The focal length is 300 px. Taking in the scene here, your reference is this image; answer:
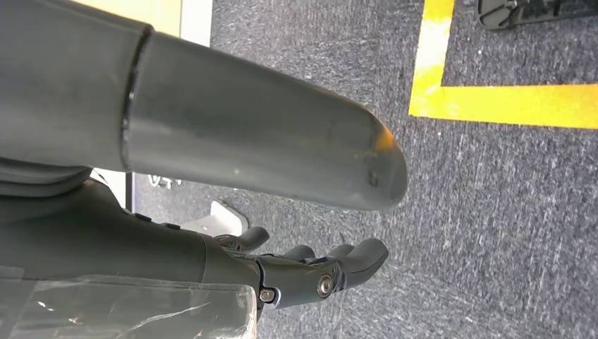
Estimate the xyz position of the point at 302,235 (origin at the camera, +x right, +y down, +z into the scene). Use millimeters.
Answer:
(18, 223, 1097)

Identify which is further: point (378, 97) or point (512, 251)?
point (378, 97)

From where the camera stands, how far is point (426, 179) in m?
0.718

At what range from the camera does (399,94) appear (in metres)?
0.762

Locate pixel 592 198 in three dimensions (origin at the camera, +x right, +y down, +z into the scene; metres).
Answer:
(0.485, 0.042, 0.496)

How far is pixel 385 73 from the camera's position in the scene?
0.790m

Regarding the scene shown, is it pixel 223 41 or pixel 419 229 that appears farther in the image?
pixel 223 41

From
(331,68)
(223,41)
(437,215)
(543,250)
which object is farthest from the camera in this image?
(223,41)

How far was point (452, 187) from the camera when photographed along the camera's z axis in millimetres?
672

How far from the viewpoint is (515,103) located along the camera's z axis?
57.0 centimetres

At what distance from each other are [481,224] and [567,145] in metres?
0.206

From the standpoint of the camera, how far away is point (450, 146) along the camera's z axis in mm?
671

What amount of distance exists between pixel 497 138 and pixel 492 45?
183 millimetres

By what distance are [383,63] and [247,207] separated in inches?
34.58

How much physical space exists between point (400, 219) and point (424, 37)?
44.5 centimetres

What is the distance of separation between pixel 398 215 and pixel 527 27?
471 millimetres

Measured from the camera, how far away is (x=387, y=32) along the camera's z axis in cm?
77.9

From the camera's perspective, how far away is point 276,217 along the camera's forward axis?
4.014ft

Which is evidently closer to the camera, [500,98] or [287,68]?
[500,98]

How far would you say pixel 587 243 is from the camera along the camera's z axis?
0.504m

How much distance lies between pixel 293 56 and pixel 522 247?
0.877 m

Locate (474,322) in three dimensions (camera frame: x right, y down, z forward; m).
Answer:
(0.381, 0.322, 0.651)

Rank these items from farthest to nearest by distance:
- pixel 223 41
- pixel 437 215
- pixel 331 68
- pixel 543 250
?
pixel 223 41, pixel 331 68, pixel 437 215, pixel 543 250
